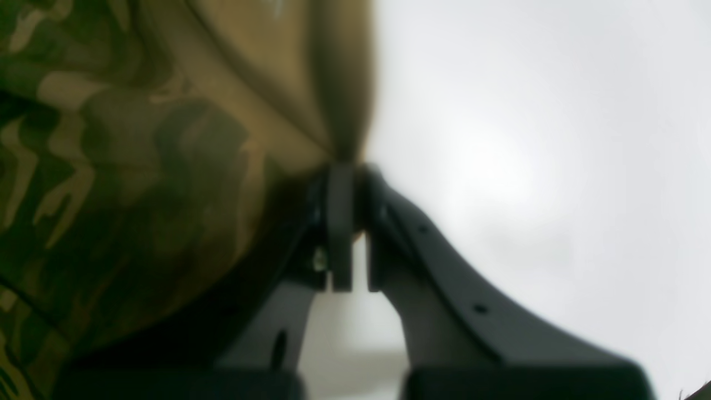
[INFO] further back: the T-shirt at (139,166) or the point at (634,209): The point at (634,209)
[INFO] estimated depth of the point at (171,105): 0.112 m
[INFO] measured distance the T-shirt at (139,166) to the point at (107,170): 0.011 m
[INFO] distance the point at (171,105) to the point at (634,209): 0.239 m
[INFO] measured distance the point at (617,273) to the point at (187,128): 0.230 m
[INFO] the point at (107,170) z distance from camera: 0.111 m
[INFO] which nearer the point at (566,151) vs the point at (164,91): The point at (164,91)
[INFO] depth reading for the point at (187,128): 0.112 m
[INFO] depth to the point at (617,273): 0.172 m
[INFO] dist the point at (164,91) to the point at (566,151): 0.198 m
